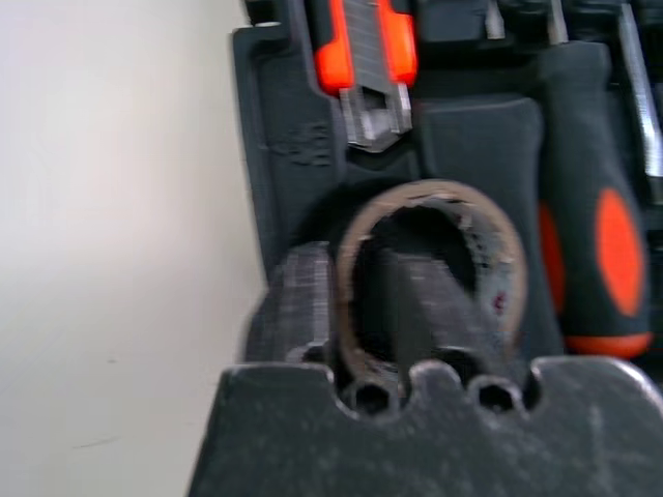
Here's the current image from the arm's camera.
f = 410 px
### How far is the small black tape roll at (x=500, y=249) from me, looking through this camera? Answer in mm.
97 mm

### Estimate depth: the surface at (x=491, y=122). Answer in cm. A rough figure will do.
10 cm

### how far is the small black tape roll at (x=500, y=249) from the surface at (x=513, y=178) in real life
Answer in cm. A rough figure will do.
2 cm

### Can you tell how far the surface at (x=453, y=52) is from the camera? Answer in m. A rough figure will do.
0.11 m

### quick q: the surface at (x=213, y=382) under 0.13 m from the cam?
yes

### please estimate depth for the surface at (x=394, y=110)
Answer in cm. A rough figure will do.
10 cm

